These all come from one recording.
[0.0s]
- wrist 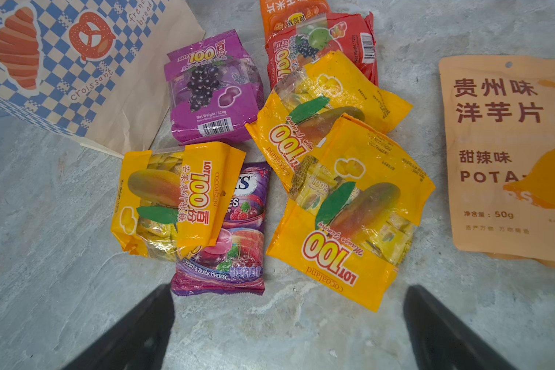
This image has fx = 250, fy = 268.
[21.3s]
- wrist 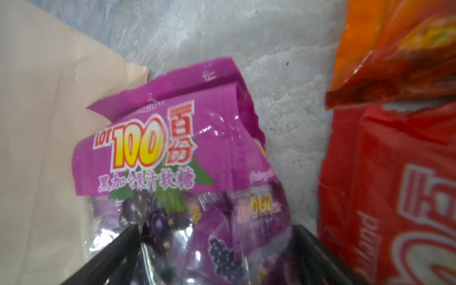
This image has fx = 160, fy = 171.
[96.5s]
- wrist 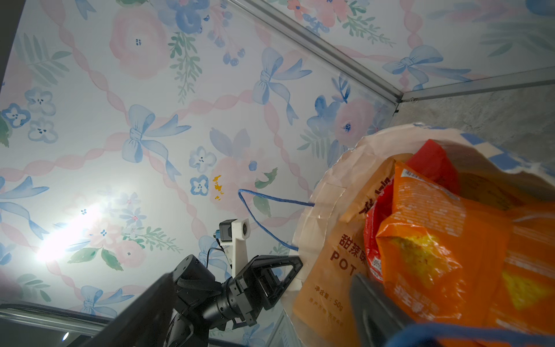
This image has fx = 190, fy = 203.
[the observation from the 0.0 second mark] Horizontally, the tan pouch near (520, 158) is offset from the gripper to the right.
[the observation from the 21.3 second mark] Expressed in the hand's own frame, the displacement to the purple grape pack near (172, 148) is 2.4 cm to the left, 4.9 cm up and 1.0 cm forward.
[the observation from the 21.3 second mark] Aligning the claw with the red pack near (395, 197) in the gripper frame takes 6.4 cm to the right and 4.5 cm up.
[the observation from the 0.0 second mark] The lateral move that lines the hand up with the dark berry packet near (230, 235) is 8.3 cm to the left.
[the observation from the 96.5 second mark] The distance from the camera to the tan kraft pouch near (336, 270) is 24.4 cm.
